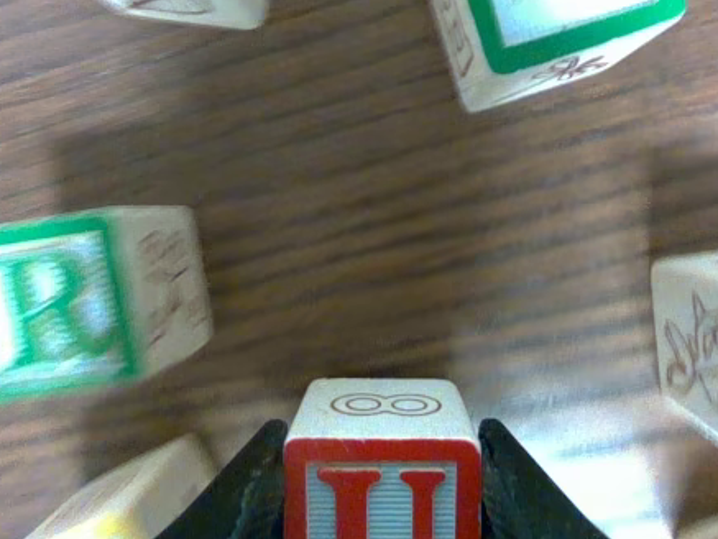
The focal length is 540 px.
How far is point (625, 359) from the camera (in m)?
0.111
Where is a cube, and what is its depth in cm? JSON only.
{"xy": [79, 298], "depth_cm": 8.4}
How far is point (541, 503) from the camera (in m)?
0.065
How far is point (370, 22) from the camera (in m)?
0.107
